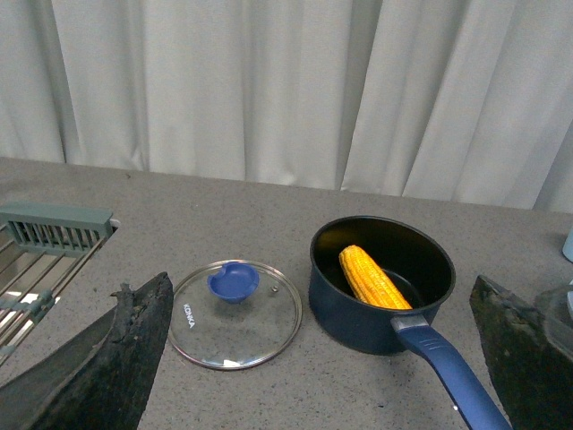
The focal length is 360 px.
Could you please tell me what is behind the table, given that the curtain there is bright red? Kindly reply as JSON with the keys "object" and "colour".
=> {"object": "curtain", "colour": "white, not bright red"}
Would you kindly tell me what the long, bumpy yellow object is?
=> An ear of corn.
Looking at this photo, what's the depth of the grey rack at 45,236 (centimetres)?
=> 63.3 cm.
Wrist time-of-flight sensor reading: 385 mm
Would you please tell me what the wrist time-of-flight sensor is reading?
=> The wrist time-of-flight sensor is reading 385 mm.
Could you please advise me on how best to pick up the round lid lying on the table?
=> Grip it by its blue knob.
